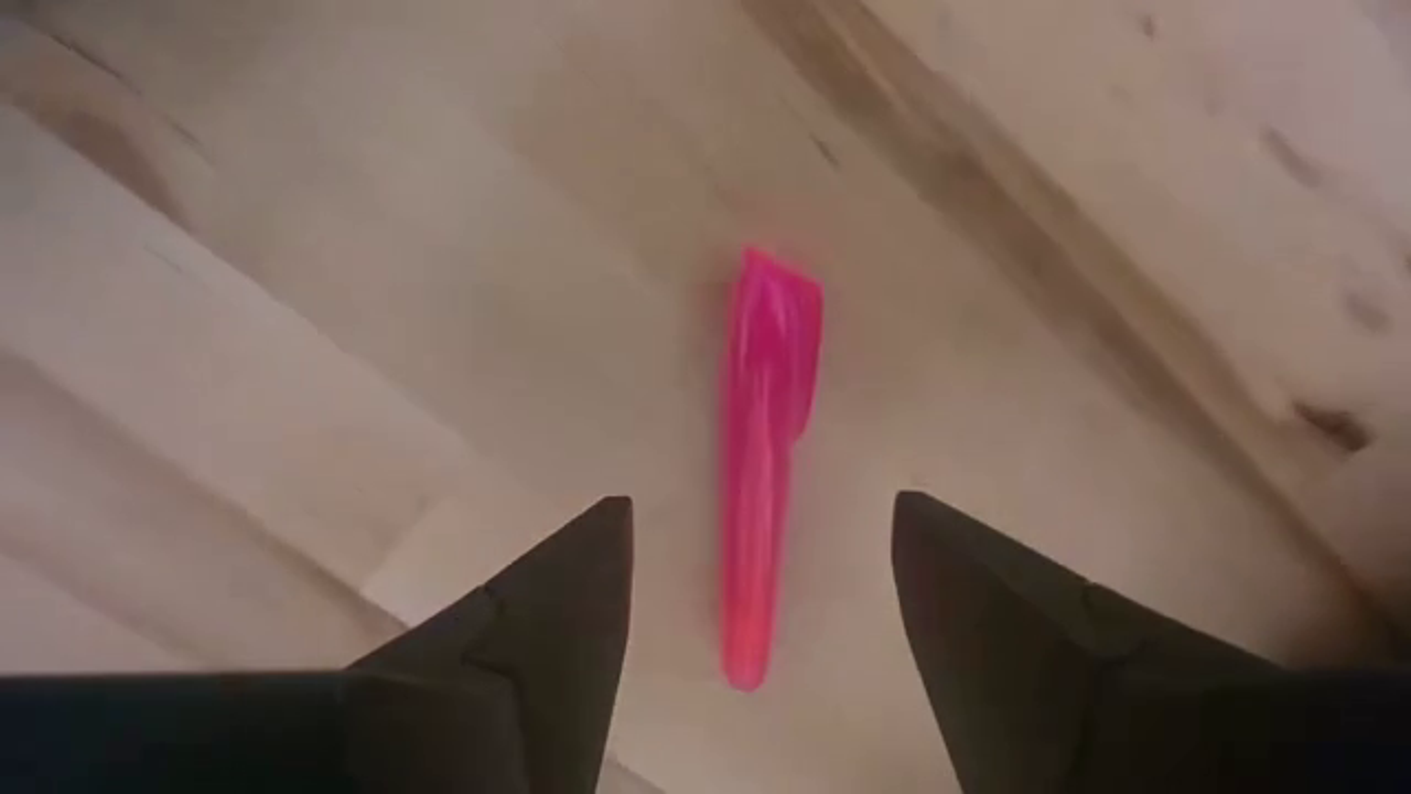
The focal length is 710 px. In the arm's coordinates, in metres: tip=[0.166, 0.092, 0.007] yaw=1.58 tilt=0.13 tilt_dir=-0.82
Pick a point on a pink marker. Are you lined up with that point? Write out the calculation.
Pink marker: pixel (768, 451)
Spot straight below the gripper: (768, 465)
Offset right in the picture ≈ 0.000 m
Offset up in the picture ≈ 0.003 m
Picture right, in the arm's axes = (cos(yaw), sin(yaw)) = (cos(1.58), sin(1.58)) = (-0.009, 1.000)
Picture up, in the arm's axes = (-sin(yaw), cos(yaw)) = (-1.000, -0.009)
Move = offset right × picture right + offset up × picture up = 0.000 × (-0.009, 1.000) + 0.003 × (-1.000, -0.009) = (-0.003, 0.000) m
New position = tip + move = (0.166, 0.092) + (-0.003, 0.000) = (0.163, 0.092) m
Distance to move = √((-0.003)² + 0.000²) = 0.003 m
Lined up (within 0.02 m)? 0.003 < 0.02, so yes
